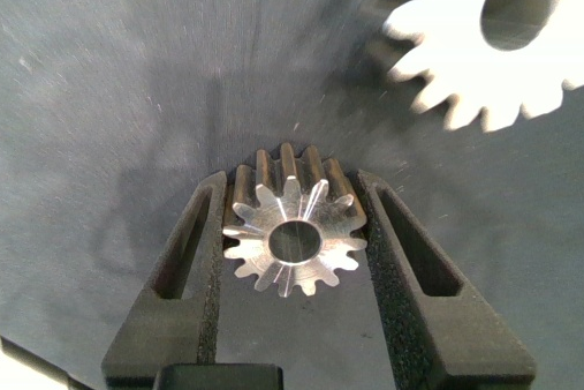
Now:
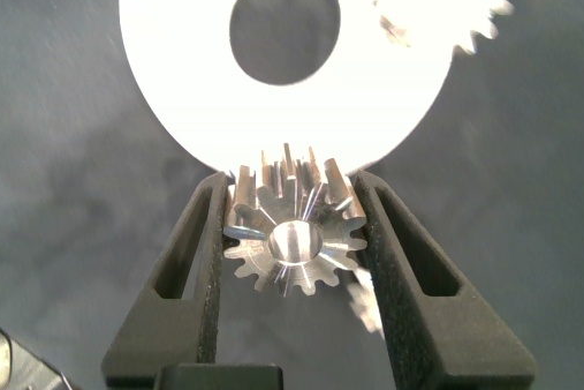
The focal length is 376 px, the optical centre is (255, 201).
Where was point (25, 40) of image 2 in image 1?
out of view
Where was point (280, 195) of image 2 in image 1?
moved
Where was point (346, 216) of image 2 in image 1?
moved
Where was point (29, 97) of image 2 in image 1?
out of view
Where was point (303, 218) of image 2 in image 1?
moved
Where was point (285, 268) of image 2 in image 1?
moved
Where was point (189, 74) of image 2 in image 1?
out of view
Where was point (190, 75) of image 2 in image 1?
out of view
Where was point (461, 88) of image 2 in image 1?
out of view
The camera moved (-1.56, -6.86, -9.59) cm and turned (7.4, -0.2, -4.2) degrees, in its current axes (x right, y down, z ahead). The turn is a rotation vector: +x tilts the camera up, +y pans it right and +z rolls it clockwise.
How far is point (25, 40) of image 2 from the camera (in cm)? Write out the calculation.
Same point in image 1: out of view, so can't triangulate
Depth ≈ 16.7 cm
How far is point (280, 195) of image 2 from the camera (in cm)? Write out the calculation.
Same point in image 1: it moved, so can't triangulate
Depth ≈ 9.9 cm
